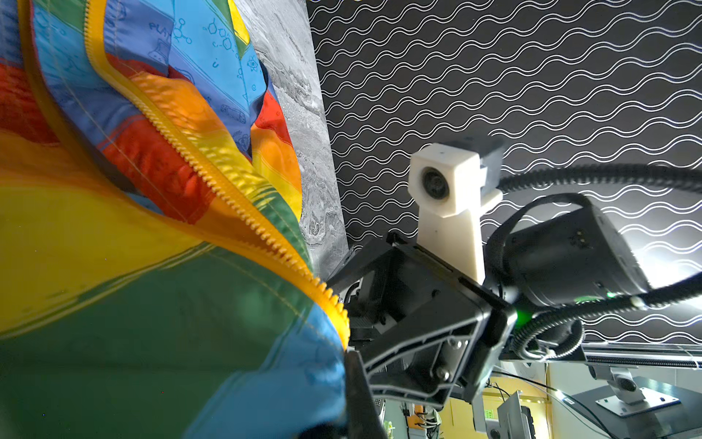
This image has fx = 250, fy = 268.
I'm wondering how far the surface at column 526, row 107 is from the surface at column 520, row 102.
Somewhere around 1.6 centimetres.
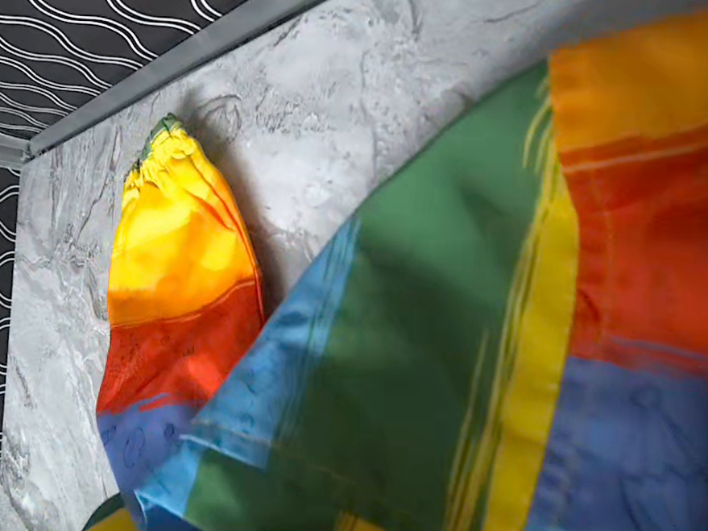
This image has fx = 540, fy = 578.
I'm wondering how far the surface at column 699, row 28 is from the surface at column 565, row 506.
Somewhere around 11.4 centimetres.
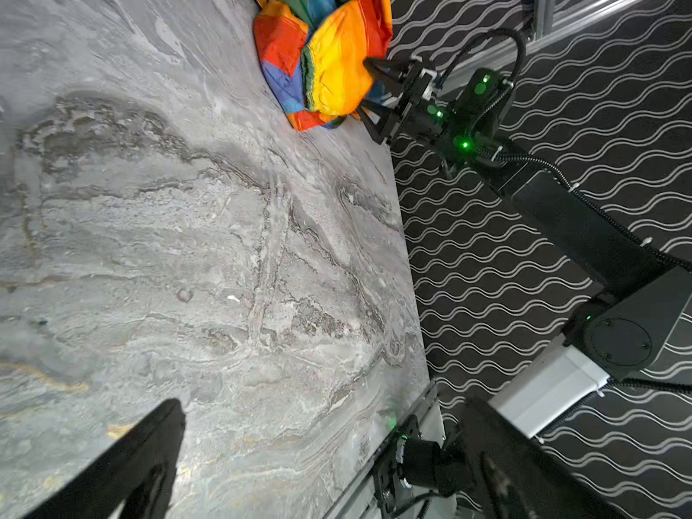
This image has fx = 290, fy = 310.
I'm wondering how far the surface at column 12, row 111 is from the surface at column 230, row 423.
Somewhere around 26.3 centimetres.
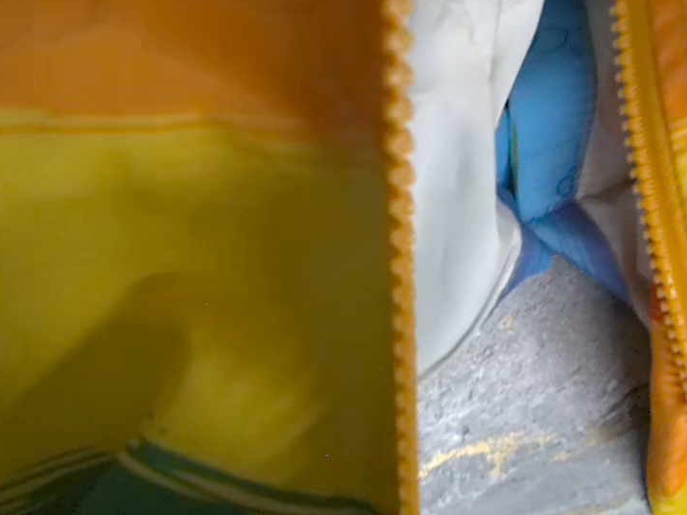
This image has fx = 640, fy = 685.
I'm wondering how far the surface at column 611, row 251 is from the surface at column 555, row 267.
Somewhere around 1.6 centimetres.
